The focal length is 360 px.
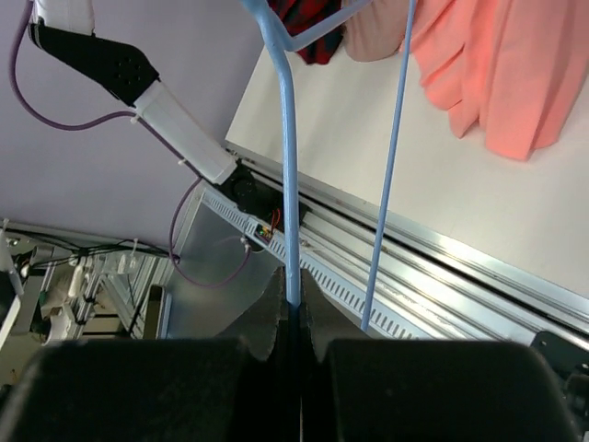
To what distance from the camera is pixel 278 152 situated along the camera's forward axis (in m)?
0.782

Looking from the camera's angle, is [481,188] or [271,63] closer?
[481,188]

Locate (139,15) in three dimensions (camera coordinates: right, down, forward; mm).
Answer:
(-331, -437, 742)

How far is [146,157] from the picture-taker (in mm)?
864

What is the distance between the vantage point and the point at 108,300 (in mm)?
1255

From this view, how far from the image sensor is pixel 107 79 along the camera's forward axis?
44.3cm

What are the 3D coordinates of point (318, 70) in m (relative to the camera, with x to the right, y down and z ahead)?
(0.043, -0.319, 0.740)

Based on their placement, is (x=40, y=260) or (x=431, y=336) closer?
(x=431, y=336)

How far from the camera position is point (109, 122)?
78.4cm

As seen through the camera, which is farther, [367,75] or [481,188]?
[367,75]

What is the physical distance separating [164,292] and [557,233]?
0.875 metres

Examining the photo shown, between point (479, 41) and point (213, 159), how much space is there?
0.411 metres

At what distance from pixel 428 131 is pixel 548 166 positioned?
0.566 ft

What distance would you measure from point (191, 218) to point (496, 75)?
762 millimetres

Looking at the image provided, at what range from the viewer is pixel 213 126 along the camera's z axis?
948 mm

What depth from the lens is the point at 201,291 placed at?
11.3 cm

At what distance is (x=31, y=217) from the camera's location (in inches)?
29.77
